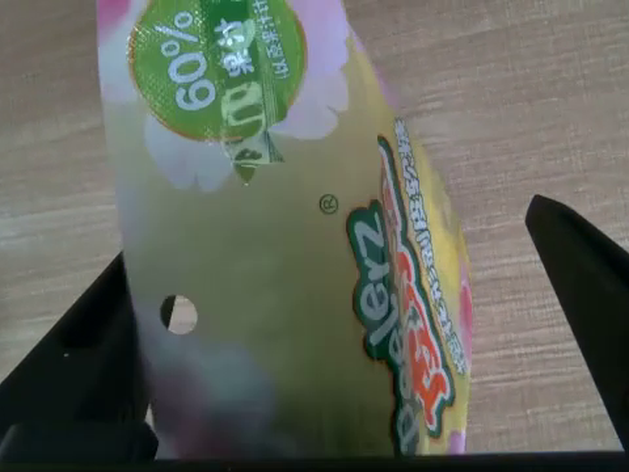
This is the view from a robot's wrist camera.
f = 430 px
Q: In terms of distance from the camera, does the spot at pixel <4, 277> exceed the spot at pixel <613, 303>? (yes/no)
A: yes
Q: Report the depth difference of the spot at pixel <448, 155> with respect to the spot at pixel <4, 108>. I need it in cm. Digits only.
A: -5.2
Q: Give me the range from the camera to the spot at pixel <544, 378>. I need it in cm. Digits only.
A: 22.8
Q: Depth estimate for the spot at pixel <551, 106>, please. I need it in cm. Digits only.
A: 23.2
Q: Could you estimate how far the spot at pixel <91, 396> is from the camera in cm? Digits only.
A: 6.9
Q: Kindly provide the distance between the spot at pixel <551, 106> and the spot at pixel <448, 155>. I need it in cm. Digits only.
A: 6.1
